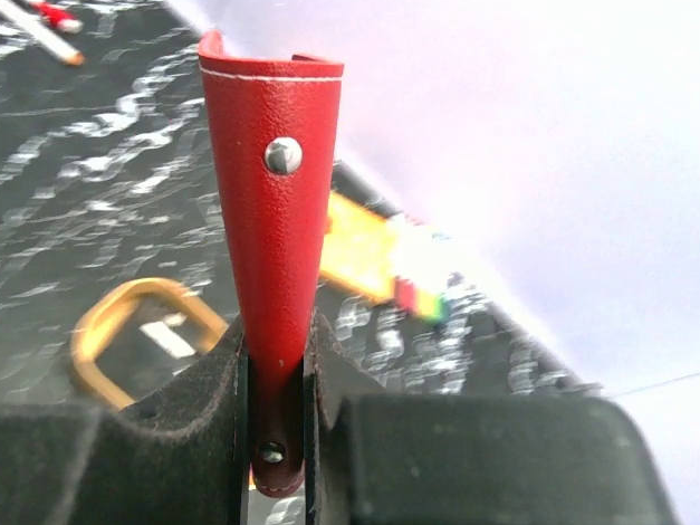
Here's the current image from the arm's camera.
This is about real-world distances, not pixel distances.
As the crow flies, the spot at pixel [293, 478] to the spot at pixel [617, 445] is 4.1 inches.
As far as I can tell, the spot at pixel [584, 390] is 29.6 inches from the camera.
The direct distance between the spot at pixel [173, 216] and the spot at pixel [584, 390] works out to 25.3 inches.
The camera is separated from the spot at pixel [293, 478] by 4.8 inches.
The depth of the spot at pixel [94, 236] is 16.4 inches.
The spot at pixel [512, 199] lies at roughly 24.7 inches from the camera.
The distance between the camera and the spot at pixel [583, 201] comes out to 23.6 inches.
